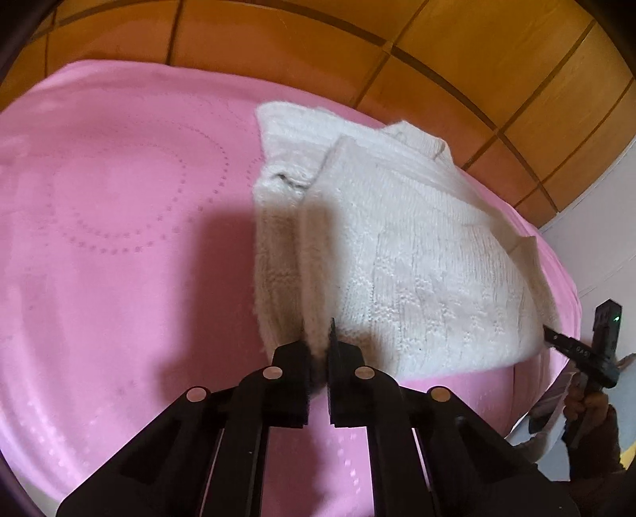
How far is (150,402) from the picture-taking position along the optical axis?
0.289 feet

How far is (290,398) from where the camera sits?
0.069 meters

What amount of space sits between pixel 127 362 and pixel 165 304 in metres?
0.040

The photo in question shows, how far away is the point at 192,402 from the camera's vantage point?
0.060 metres

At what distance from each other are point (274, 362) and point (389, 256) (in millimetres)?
116

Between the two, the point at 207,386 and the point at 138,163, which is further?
the point at 138,163

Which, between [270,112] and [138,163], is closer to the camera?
[138,163]

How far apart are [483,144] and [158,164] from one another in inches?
27.56

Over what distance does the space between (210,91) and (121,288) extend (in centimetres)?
29.1

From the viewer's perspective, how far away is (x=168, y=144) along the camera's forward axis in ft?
0.552

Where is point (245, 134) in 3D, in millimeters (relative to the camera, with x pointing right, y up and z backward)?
(-74, 136, -217)

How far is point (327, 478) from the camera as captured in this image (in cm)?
10.2

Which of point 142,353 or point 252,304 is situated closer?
point 142,353

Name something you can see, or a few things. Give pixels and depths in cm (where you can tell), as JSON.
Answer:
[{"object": "pink bedspread", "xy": [119, 239], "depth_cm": 11.7}, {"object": "cream knitted sweater", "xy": [417, 239], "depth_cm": 19.1}, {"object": "wooden panelled wall", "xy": [358, 52]}, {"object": "white wall", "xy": [596, 247]}]

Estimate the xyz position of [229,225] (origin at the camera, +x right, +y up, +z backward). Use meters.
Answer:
(-0.059, 0.028, -0.155)

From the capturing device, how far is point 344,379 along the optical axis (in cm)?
7.7

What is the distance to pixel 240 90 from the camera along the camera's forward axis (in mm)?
277

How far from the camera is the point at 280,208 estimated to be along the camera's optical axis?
163mm
